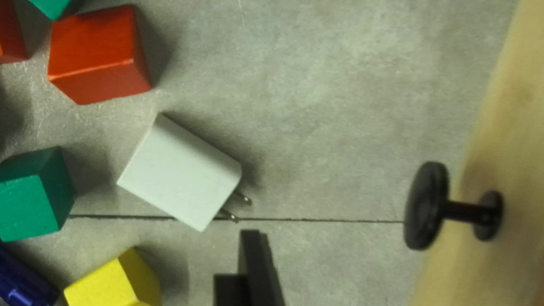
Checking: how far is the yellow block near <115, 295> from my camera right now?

about 11.7 in

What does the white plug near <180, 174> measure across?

about 2.1 in

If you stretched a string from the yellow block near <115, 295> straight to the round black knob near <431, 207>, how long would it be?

about 6.9 in

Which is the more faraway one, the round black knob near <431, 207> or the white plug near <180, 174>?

the white plug

